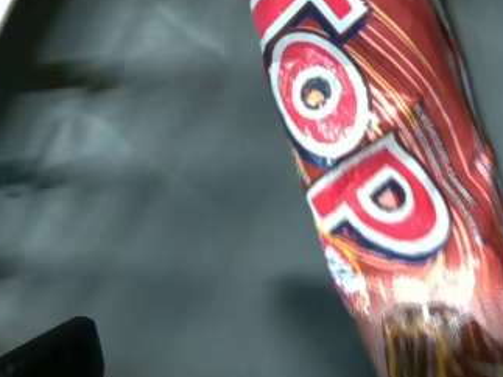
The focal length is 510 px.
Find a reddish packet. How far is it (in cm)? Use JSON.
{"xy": [419, 231], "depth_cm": 12.3}
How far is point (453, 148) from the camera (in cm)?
12.3
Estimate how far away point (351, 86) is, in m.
0.118
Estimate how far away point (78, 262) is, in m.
0.157
